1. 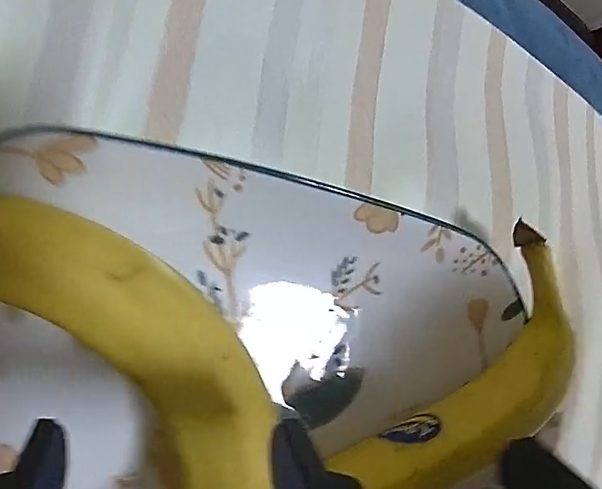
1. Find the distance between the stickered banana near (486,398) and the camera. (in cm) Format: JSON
{"answer_cm": 18.5}
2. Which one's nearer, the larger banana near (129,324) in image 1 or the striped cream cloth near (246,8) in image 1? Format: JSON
{"answer": "larger banana"}
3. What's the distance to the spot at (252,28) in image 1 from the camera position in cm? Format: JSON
{"answer_cm": 18.8}
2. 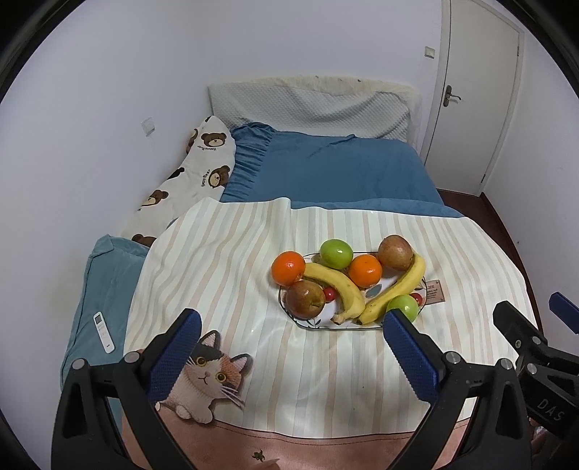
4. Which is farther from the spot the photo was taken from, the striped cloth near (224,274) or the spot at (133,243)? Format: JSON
{"answer": "spot at (133,243)"}
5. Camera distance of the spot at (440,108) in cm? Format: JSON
{"answer_cm": 115.9}
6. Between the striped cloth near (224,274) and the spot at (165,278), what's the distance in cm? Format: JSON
{"answer_cm": 13.5}
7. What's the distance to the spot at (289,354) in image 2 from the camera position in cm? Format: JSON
{"answer_cm": 31.5}
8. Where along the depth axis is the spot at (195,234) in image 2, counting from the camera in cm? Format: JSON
{"answer_cm": 47.9}
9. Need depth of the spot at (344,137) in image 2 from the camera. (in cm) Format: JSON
{"answer_cm": 135.5}
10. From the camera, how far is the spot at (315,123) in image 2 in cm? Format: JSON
{"answer_cm": 139.1}
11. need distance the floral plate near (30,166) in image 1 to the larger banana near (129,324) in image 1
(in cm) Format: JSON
{"answer_cm": 6.3}
